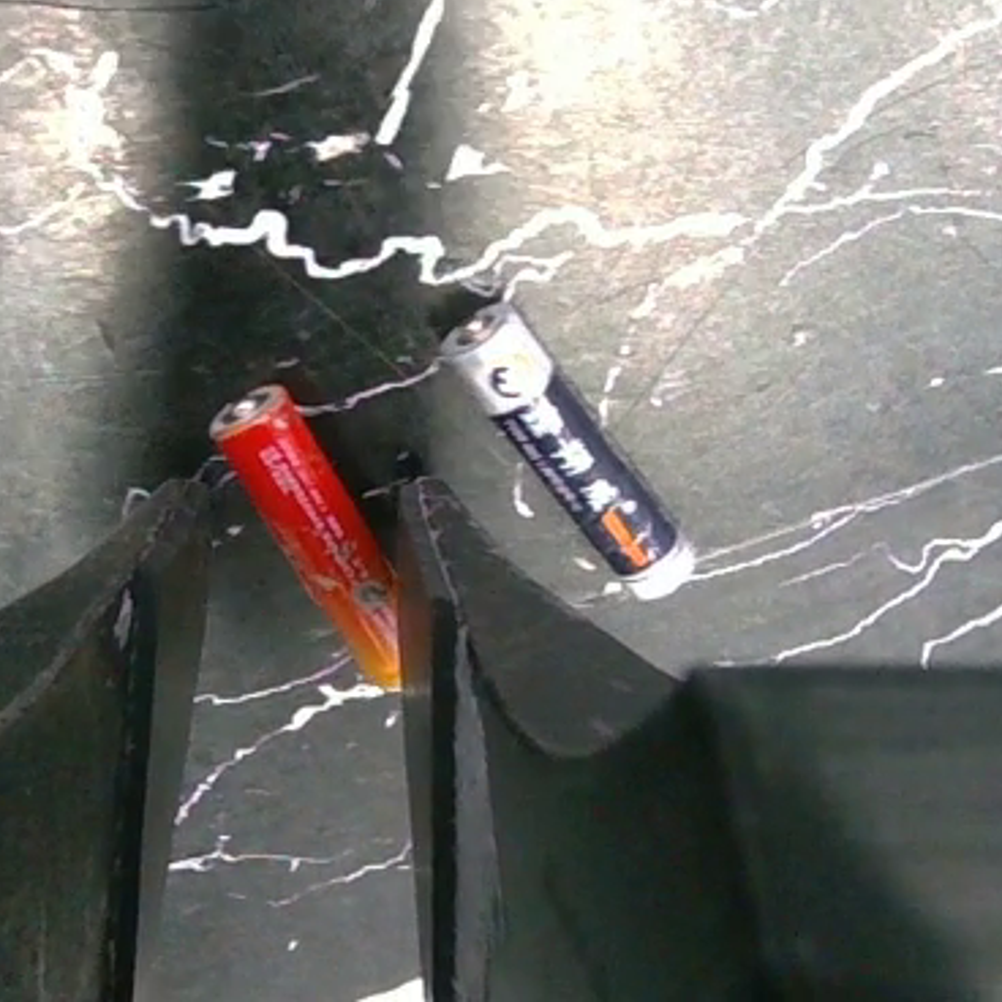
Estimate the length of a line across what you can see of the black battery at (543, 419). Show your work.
True size ≈ 3.9 cm
Edges: (468, 321), (657, 567)
Apparent size = √((657 - 468)² + (567 - 321)²) = 310 px
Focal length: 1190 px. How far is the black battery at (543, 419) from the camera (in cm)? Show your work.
Distance from the camera = focal length × true size / apparent size = 1190 × 3.9 / 310 = 15.0 cm
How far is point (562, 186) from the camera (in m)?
0.136
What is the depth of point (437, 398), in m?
0.147
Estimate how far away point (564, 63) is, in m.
0.131
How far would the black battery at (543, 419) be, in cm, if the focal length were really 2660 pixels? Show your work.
Distance from the camera = focal length × true size / apparent size = 2660 × 3.9 / 310 = 33.5 cm
